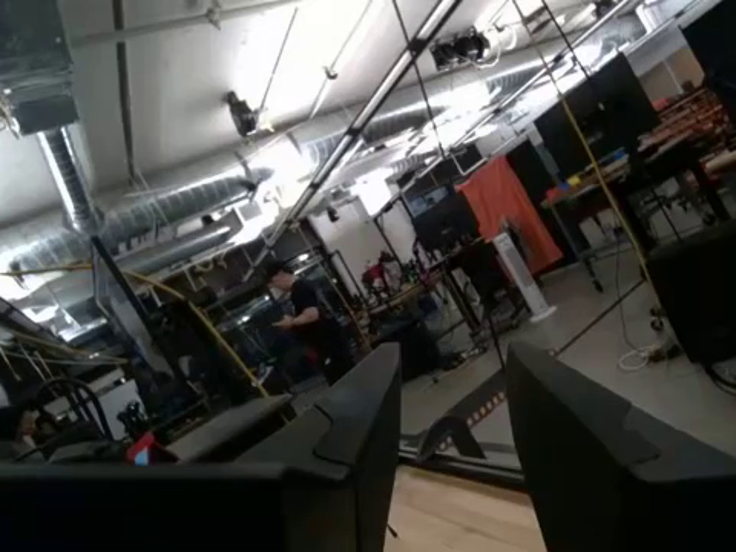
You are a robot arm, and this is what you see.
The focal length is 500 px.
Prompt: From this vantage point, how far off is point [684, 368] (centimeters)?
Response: Approx. 238.2 centimeters.

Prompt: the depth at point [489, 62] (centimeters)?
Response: Approx. 455.2 centimeters.

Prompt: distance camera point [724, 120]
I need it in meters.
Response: Approx. 2.556 meters.

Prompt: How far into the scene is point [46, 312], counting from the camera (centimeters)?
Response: Approx. 465.0 centimeters.

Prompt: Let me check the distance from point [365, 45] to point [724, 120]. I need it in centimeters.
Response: Approx. 247.7 centimeters.

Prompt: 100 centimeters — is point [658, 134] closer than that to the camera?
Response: No.

